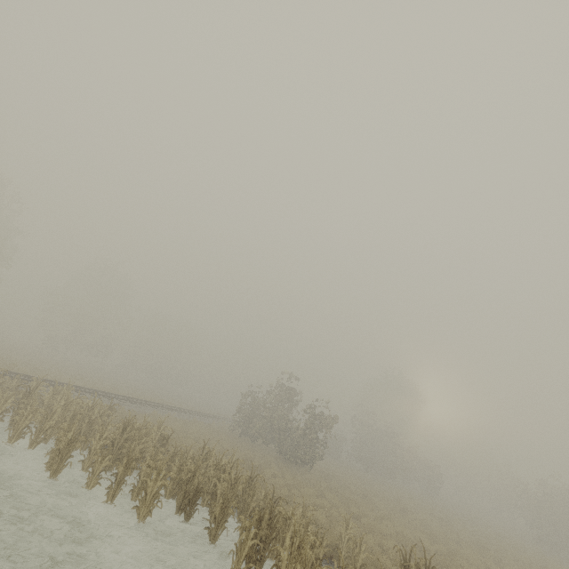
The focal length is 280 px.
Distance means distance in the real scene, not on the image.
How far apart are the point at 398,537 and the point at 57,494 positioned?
46.2ft

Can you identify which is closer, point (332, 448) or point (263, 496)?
point (263, 496)

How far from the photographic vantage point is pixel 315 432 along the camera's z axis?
23.1 metres

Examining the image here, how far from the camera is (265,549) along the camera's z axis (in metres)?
7.51

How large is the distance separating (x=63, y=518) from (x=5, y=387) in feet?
34.2

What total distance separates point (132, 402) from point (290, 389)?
13.6m

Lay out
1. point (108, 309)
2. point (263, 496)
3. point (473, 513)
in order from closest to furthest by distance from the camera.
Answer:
point (263, 496), point (473, 513), point (108, 309)

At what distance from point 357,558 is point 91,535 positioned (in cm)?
730

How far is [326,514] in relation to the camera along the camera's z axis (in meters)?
13.3

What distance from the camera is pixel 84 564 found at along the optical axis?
6.17 m

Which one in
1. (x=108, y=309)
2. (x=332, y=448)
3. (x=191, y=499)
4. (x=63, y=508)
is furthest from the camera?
(x=108, y=309)

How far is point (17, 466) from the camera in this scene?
8.99 meters

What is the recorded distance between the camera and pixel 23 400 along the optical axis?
11.5 metres

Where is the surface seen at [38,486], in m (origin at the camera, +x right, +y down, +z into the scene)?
(-7.20, 5.92, 8.33)

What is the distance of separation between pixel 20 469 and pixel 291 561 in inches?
344

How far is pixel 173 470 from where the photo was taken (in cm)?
1021

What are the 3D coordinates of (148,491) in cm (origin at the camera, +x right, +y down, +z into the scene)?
(-395, 599, 824)

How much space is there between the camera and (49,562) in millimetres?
5922

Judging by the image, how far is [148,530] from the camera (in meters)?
8.09

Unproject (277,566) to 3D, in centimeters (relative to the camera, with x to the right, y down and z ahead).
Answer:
(-15, 627, 632)

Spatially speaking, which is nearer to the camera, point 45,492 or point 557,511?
point 45,492

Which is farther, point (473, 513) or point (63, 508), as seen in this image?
point (473, 513)

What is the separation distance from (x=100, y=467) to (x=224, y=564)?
4.69 m
